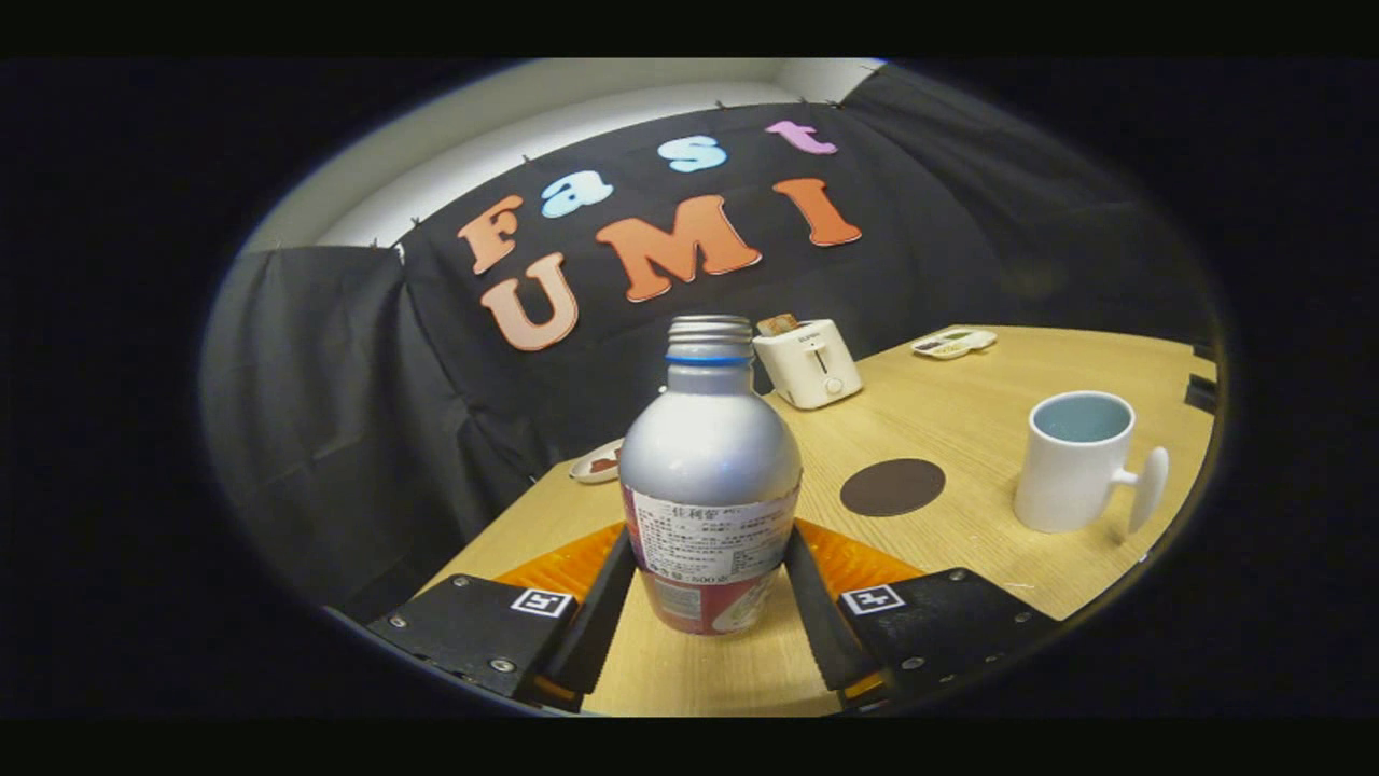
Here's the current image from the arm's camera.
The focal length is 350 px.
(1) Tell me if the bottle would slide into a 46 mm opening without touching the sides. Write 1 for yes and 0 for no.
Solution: 0
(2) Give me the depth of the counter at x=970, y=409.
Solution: 317 mm
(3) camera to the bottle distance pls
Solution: 96 mm
